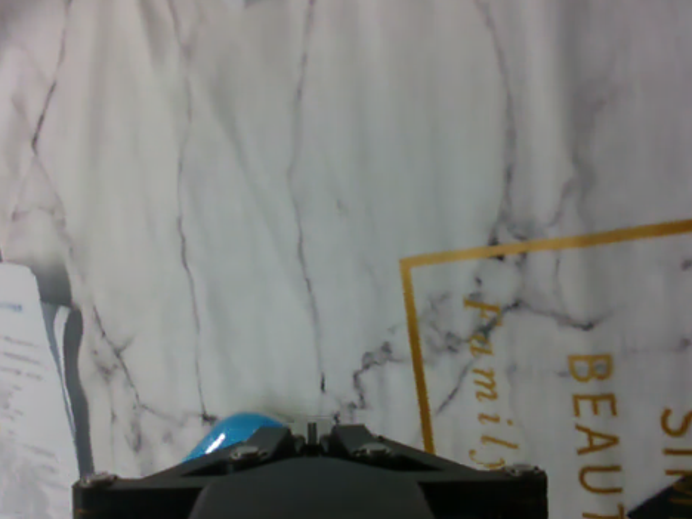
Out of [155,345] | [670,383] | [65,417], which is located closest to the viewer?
[670,383]

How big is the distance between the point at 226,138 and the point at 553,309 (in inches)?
7.67

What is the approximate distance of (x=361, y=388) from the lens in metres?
0.353

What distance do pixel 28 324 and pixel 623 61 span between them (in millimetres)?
417

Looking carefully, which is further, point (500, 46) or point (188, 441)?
point (188, 441)

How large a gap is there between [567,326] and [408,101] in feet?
0.407

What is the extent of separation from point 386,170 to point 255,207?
83 millimetres

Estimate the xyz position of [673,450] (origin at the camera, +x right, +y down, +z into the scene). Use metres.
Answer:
(0.134, 0.078, 0.281)

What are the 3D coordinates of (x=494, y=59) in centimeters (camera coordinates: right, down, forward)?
(6.4, -8.7, 29.2)

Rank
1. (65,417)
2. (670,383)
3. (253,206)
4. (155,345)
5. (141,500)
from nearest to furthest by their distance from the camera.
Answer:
(141,500), (670,383), (253,206), (155,345), (65,417)

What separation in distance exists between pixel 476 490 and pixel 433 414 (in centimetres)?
22.3

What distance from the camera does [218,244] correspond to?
0.385m

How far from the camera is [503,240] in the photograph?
0.993ft

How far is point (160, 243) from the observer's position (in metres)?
0.407

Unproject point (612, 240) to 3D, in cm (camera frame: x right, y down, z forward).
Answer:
(11.0, -0.8, 28.0)

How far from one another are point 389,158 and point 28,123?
270 mm

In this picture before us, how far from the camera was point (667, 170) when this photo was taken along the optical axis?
0.874 ft

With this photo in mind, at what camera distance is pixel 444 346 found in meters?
0.326

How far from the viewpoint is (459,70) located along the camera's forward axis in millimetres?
300

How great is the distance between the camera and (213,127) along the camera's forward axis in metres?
0.372

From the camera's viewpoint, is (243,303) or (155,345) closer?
(243,303)

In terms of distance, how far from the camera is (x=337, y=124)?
0.334 m
